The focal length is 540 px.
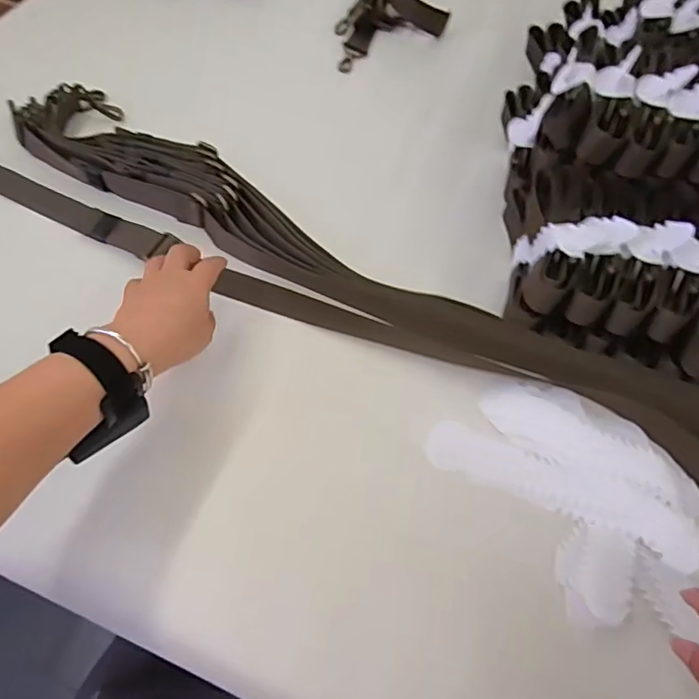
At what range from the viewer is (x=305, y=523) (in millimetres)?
481

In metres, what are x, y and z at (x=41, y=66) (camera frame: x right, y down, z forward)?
(-0.413, -0.378, 0.679)

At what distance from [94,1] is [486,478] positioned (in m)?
0.884

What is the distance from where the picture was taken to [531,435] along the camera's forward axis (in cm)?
52.6

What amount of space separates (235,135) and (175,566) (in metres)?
0.493

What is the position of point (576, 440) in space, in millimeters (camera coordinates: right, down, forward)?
(206, 84, 523)

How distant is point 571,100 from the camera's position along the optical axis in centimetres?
63.8

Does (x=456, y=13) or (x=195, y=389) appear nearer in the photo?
(x=195, y=389)

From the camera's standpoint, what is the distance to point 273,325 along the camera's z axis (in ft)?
1.772

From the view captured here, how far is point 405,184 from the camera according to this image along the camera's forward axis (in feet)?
2.125

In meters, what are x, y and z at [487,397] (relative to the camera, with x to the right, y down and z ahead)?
(0.131, 0.047, 0.545)

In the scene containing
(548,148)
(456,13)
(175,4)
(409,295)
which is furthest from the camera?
(456,13)

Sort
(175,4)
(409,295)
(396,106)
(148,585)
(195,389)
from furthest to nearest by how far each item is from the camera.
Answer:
(175,4), (396,106), (409,295), (195,389), (148,585)

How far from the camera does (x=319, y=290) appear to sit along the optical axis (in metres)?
0.584

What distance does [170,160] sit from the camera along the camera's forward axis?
60.5cm

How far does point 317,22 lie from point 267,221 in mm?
468

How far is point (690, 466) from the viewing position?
54.1 cm

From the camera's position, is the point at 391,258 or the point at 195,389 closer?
the point at 195,389

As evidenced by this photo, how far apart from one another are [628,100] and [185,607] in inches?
26.62

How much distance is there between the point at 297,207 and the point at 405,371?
220 millimetres

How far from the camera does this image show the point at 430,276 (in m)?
0.594

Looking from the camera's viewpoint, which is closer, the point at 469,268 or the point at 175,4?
the point at 469,268

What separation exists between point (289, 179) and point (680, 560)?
0.522 metres
